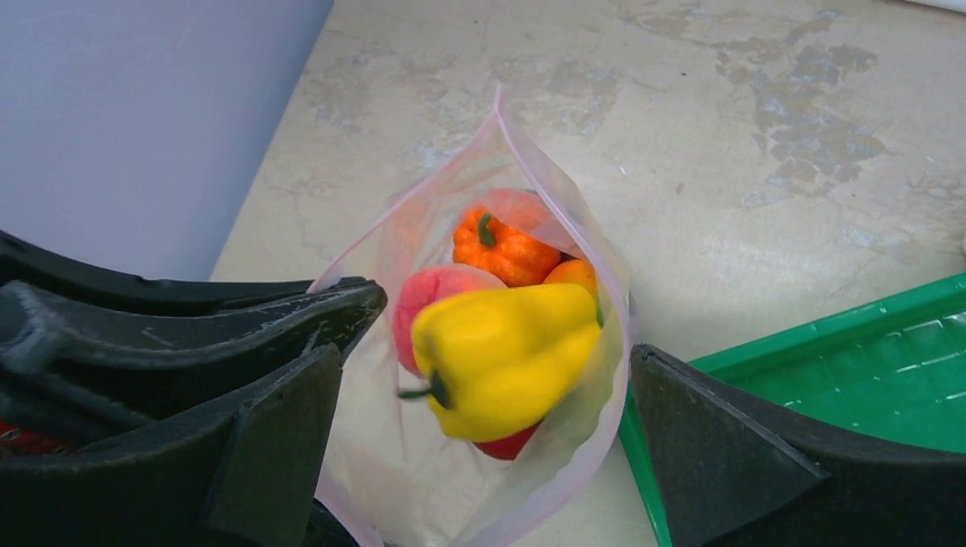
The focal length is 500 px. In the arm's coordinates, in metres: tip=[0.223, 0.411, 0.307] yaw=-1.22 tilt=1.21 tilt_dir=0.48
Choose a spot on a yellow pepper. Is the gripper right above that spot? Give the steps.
Yellow pepper: at (505, 341)
Where the gripper would land: (537, 397)
Offset right in the image ~ -0.010 m
Offset up in the image ~ 0.022 m
Image right, in the arm's axes = (cos(yaw), sin(yaw)) = (cos(-1.22), sin(-1.22)) = (0.344, -0.939)
Image up, in the arm's axes = (-sin(yaw), cos(yaw)) = (0.939, 0.344)
Move = offset right * image right + offset up * image up = -0.010 * (0.344, -0.939) + 0.022 * (0.939, 0.344) = (0.017, 0.017) m
Goal = tip + move = (0.223, 0.411) + (0.017, 0.017) = (0.240, 0.428) m
Length of the move = sqrt(0.017**2 + 0.017**2) = 0.024 m
Lined up (within 0.02 m)? 0.024 >= 0.02, so no
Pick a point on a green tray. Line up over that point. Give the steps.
Green tray: at (864, 369)
Where the gripper would land: (537, 397)
Offset right in the image ~ 0.194 m
Offset up in the image ~ 0.039 m
Image right, in the arm's axes = (cos(yaw), sin(yaw)) = (cos(-1.22), sin(-1.22)) = (0.344, -0.939)
Image up, in the arm's axes = (-sin(yaw), cos(yaw)) = (0.939, 0.344)
Move = offset right * image right + offset up * image up = 0.194 * (0.344, -0.939) + 0.039 * (0.939, 0.344) = (0.103, -0.169) m
Goal = tip + move = (0.223, 0.411) + (0.103, -0.169) = (0.326, 0.242) m
Length of the move = sqrt(0.103**2 + (-0.169)**2) = 0.198 m
Lined up already (within 0.02 m)? 0.198 >= 0.02, so no
